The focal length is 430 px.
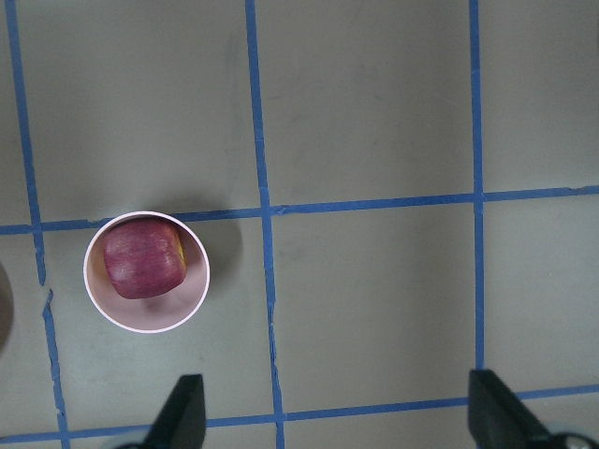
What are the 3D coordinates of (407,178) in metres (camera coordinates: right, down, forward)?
(0.117, -0.052, 0.475)

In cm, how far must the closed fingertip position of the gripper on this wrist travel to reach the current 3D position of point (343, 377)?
35.7

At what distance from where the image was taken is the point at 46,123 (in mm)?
451

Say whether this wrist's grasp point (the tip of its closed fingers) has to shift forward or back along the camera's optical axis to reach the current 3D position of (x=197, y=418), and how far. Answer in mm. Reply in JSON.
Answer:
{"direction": "back", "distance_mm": 23}

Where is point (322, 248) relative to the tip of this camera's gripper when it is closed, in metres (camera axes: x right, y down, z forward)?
(0.012, -0.033, 0.319)

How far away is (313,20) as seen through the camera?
45.1 centimetres

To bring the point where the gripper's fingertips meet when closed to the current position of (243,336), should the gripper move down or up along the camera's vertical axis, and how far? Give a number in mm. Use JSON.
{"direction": "down", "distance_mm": 66}

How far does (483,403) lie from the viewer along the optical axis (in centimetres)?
13.4

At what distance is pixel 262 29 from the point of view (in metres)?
0.450

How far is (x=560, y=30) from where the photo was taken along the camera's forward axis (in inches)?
18.29

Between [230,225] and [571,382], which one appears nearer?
[230,225]

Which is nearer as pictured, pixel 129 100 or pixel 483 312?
pixel 129 100

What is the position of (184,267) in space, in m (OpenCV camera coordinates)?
(-0.117, 0.043, 0.440)

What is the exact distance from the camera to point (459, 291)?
0.491m

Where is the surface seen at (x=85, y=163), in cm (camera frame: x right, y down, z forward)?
(-22.7, -6.6, 45.8)

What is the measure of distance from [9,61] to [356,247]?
40.9cm

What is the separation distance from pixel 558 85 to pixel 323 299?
1.140 feet

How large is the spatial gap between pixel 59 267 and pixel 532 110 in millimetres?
542

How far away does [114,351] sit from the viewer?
1.587 ft

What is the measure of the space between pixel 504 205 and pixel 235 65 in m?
0.331

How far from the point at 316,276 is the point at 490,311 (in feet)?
0.669

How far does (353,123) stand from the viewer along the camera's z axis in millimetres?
466

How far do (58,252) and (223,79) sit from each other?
257mm

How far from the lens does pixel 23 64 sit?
442 mm

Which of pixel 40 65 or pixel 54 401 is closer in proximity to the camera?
pixel 40 65
